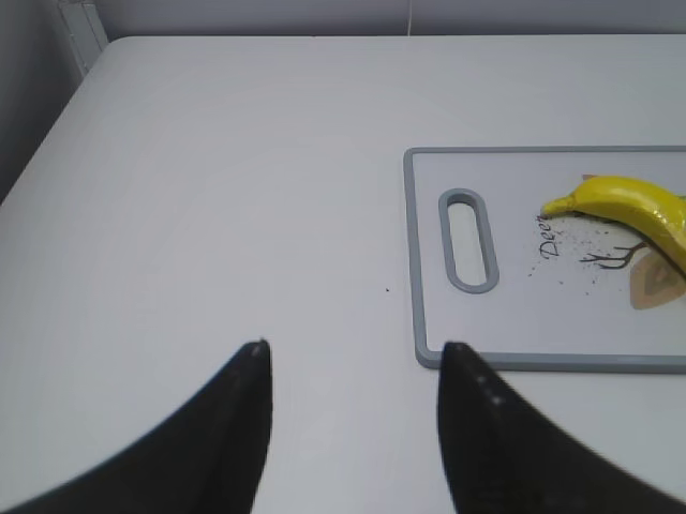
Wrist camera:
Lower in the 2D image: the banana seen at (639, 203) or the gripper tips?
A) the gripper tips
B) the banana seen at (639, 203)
A
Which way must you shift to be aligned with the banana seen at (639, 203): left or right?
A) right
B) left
A
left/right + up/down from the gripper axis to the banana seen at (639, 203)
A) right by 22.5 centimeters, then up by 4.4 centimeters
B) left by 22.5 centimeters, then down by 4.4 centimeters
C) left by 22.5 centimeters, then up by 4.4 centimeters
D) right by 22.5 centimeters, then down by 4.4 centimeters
D
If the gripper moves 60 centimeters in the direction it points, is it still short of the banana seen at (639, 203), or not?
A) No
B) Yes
A
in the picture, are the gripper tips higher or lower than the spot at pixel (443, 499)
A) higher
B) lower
A
